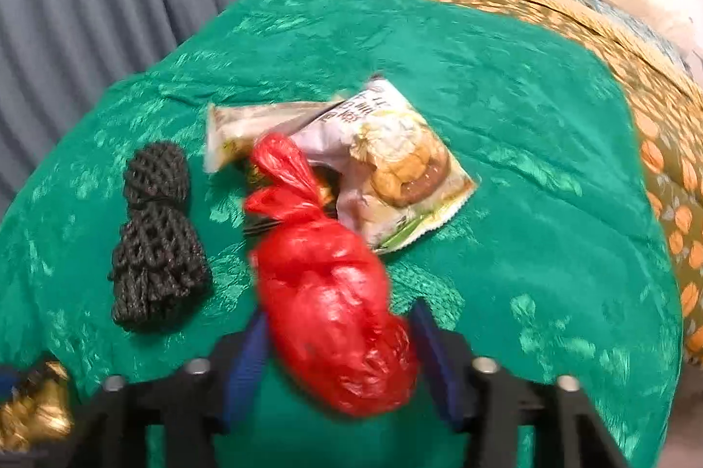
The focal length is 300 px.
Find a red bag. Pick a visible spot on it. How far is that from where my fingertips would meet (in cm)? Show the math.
Where the fingertips would meet: pixel (341, 318), depth: about 12.9 cm
Red bag: pixel (334, 304), depth: about 9.5 cm
Ahead = object depth - fingertip depth = 9.5 - 12.9 = -3.4 cm
Right of the fingertips: about -0.3 cm
Down from the fingertips: about -1.4 cm
Straight-line distance = sqrt(ahead^2 + right^2 + down^2) = sqrt((-3.4)^2 + (-0.3)^2 + (-1.4)^2) = 3.7 cm
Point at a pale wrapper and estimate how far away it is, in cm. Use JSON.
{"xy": [251, 124], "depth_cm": 14.5}
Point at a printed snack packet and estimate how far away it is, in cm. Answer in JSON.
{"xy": [402, 158], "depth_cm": 13.1}
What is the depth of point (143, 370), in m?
0.113
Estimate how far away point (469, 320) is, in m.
0.120
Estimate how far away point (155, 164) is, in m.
0.138
